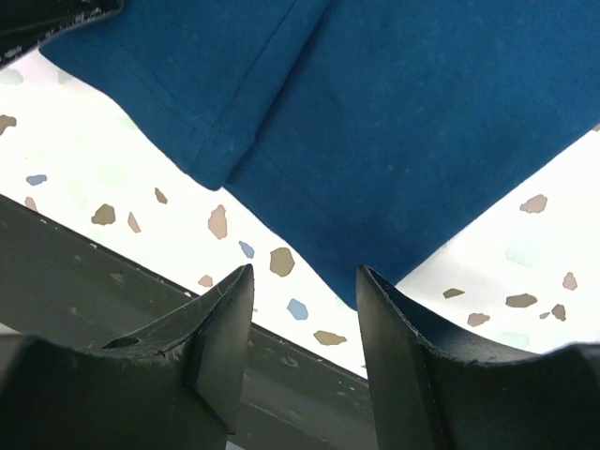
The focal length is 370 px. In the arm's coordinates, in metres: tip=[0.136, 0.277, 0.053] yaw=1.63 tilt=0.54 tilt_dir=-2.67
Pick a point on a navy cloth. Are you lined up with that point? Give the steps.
Navy cloth: at (367, 124)
Going straight down, the gripper lands at: (321, 241)
Offset right in the image ≈ 0.019 m
Offset up in the image ≈ 0.056 m
Image right, in the arm's axes = (cos(yaw), sin(yaw)) = (cos(1.63), sin(1.63)) = (-0.059, 0.998)
Image up, in the arm's axes = (-sin(yaw), cos(yaw)) = (-0.998, -0.059)
Move = offset right * image right + offset up * image up = 0.019 * (-0.059, 0.998) + 0.056 * (-0.998, -0.059) = (-0.057, 0.016) m
New position = tip + move = (0.136, 0.277) + (-0.057, 0.016) = (0.079, 0.293) m
Distance to move = sqrt((-0.057)^2 + 0.016^2) = 0.059 m
Lined up (within 0.02 m)? 0.059 >= 0.02, so no
